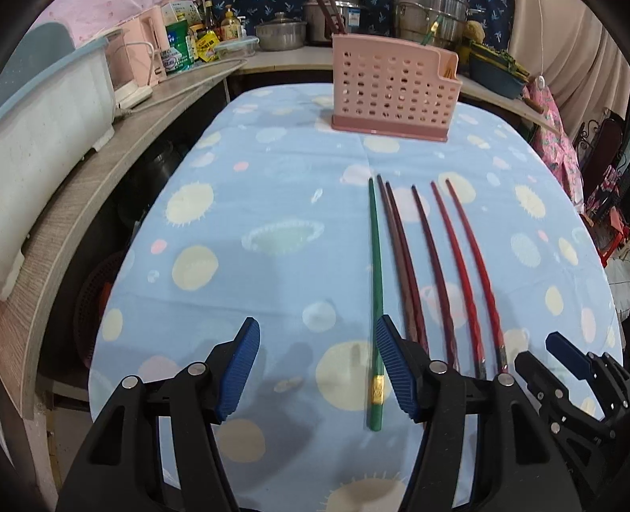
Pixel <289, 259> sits 21 centimetres from the camera.
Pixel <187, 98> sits 31 centimetres from the camera.
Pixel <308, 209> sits 24 centimetres from the camera.
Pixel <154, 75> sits 41 centimetres from the camera.
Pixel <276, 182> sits 26 centimetres from the camera.
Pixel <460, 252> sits 20 centimetres from the camera.
